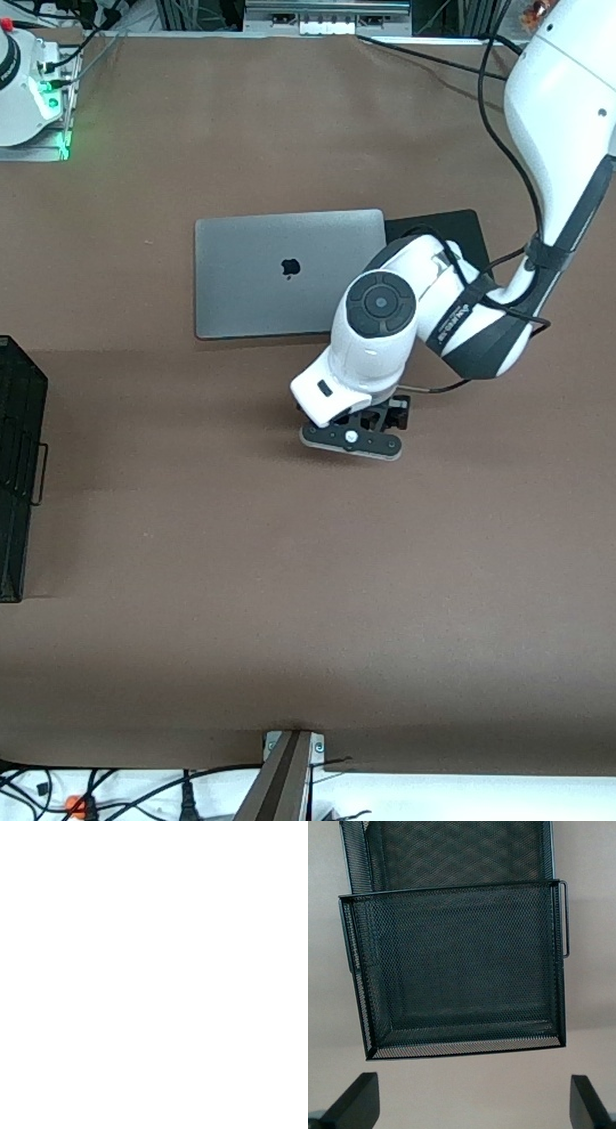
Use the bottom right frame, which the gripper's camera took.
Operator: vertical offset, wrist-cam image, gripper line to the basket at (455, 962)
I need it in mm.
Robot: up by 19 mm
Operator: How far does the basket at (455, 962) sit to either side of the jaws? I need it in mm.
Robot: left by 56 mm
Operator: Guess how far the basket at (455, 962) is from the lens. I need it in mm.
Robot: ~525 mm
